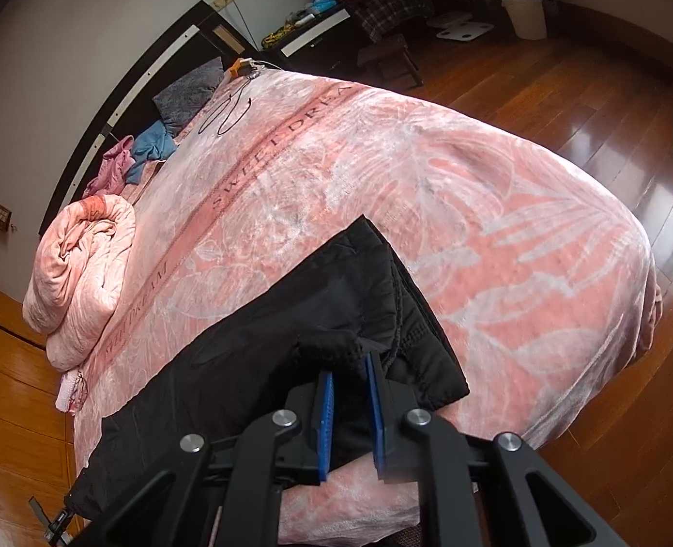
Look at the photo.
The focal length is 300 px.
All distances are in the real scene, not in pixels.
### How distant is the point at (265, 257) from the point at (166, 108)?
It's about 62 inches.

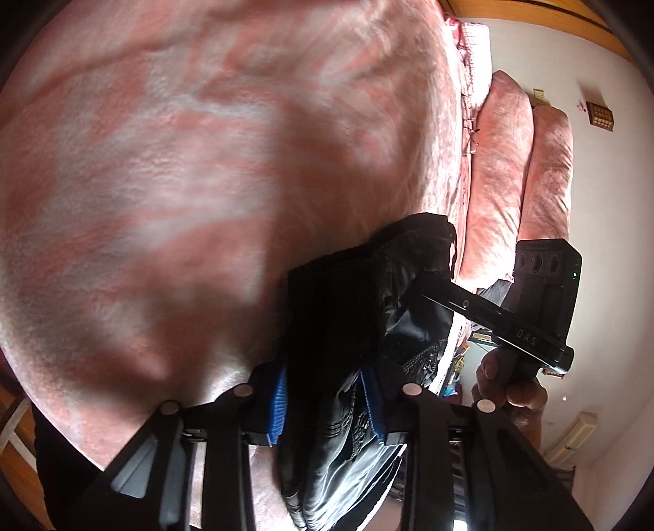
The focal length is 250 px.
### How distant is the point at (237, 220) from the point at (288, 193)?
It's about 1 inch.

